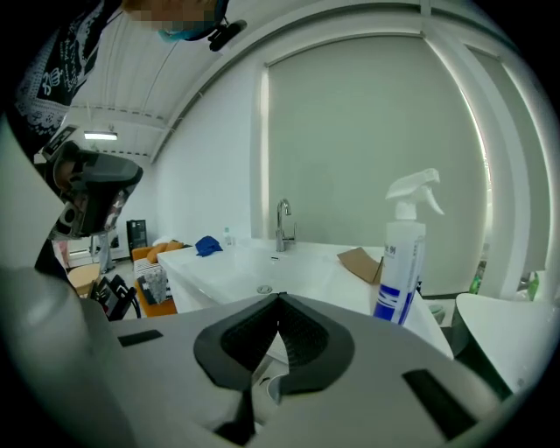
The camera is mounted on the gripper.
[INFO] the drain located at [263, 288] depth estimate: 20.4 inches
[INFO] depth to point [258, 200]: 35.9 inches
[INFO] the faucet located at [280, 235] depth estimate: 25.7 inches
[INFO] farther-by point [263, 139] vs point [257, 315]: 33.1 inches
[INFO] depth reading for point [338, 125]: 25.9 inches
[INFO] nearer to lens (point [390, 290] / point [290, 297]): point [290, 297]
